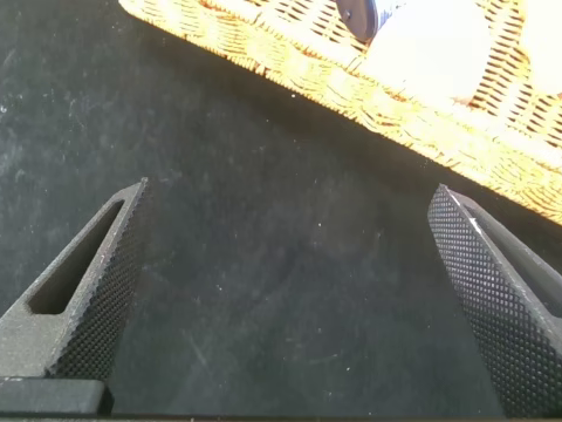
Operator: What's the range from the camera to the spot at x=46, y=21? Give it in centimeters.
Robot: 27.1
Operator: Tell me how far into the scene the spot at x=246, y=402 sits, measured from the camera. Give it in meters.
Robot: 0.235
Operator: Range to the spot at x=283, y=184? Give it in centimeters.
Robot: 25.4
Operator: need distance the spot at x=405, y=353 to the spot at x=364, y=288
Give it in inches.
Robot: 1.8
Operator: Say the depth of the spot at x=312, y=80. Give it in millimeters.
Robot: 234
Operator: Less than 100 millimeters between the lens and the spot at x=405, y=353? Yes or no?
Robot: No.
